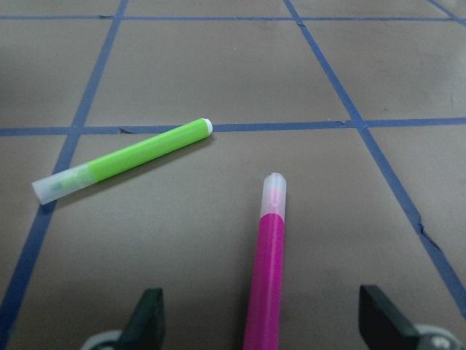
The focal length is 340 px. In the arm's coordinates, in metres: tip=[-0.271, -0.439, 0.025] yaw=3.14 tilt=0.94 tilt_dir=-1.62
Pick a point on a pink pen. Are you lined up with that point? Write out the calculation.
Pink pen: at (261, 337)
Going straight down, the gripper lands at: (257, 306)
Offset right in the image ~ 0.000 m
Offset up in the image ~ -0.014 m
Image right, in the arm's axes = (cos(yaw), sin(yaw)) = (cos(3.14), sin(3.14)) = (-1.000, 0.002)
Image up, in the arm's axes = (-sin(yaw), cos(yaw)) = (-0.002, -1.000)
Move = offset right * image right + offset up * image up = 0.000 * (-1.000, 0.002) + (-0.014) * (-0.002, -1.000) = (0.000, 0.014) m
Goal = tip + move = (-0.271, -0.439) + (0.000, 0.014) = (-0.271, -0.425) m
Distance to move = sqrt(0.000**2 + 0.014**2) = 0.014 m
Lined up (within 0.02 m)? 0.014 < 0.02, so yes
